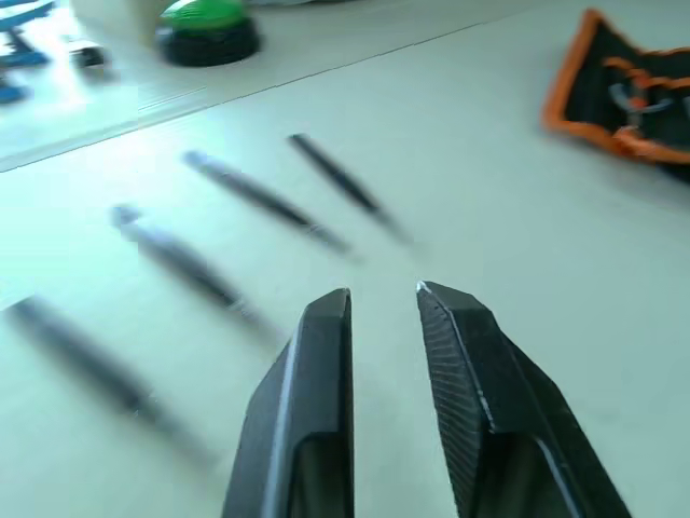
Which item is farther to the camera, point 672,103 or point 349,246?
point 672,103

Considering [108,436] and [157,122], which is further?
[157,122]

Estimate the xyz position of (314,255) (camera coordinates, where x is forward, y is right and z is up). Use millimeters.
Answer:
(170, -12, 1)

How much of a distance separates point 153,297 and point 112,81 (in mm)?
208

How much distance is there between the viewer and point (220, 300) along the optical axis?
0.505 ft

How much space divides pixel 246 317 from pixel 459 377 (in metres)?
0.096

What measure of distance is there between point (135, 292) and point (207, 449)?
71 millimetres

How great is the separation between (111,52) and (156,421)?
319 mm

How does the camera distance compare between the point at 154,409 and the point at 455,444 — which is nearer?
the point at 455,444

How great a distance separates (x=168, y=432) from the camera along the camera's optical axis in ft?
0.390

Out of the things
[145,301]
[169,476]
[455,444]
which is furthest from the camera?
[145,301]

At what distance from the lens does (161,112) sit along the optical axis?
254mm

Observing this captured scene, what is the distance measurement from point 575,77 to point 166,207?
0.249m

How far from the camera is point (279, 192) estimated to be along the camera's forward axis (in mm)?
199

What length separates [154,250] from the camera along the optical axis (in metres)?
0.173

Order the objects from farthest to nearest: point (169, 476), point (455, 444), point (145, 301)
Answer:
point (145, 301) > point (169, 476) > point (455, 444)

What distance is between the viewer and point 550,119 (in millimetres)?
232

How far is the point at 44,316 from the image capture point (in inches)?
5.90

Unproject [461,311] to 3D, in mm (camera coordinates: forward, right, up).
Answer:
(75, 21, -10)

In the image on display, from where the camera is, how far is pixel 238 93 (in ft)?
0.882

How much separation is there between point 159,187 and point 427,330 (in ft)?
0.543

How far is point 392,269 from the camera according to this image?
0.532ft

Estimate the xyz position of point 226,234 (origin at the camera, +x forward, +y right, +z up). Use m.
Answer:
(0.179, -0.049, 0.009)
